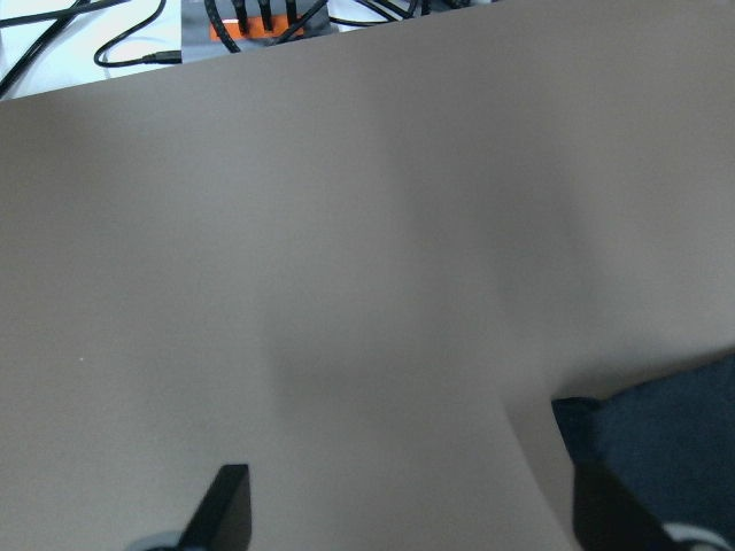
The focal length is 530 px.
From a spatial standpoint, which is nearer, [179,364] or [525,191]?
[179,364]

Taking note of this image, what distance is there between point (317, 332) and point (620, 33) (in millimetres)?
239

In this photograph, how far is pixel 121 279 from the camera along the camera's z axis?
25.7cm

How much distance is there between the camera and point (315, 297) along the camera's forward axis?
0.847ft

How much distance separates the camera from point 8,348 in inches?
9.58

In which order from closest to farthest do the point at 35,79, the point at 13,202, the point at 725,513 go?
the point at 725,513
the point at 13,202
the point at 35,79

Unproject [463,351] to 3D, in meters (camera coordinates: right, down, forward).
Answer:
(0.045, 0.035, 0.253)

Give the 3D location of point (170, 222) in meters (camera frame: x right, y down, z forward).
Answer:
(-0.098, -0.028, 0.266)

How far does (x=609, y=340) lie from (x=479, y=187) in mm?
99

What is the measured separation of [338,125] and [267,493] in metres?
0.184

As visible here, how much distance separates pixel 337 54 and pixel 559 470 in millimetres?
239

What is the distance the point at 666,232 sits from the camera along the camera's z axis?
0.274 m

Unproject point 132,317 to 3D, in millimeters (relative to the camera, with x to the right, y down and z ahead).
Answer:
(-111, 18, 251)

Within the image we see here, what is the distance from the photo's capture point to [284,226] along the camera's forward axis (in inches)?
10.56

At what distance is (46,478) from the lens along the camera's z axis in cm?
22.6

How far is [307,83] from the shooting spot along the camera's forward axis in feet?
0.951

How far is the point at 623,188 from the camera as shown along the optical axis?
0.279 meters

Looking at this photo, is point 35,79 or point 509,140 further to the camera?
point 35,79

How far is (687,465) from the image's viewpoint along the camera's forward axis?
0.237 m

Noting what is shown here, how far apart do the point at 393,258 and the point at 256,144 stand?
95mm

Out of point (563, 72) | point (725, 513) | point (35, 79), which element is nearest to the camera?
point (725, 513)

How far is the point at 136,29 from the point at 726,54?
370 millimetres

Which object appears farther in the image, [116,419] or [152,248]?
[152,248]
